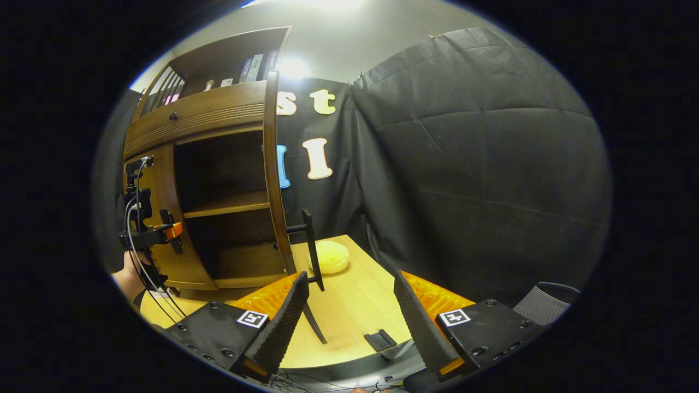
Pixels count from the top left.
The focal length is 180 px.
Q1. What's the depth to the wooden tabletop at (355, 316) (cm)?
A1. 42.4 centimeters

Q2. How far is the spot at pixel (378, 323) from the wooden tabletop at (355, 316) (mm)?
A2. 77 millimeters

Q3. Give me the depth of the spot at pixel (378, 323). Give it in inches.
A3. 15.2 inches

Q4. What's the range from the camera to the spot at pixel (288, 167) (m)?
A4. 1.062 meters

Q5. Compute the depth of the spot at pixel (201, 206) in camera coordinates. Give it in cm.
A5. 38.6 centimeters

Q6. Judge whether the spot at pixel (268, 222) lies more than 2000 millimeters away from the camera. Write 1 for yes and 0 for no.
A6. 0

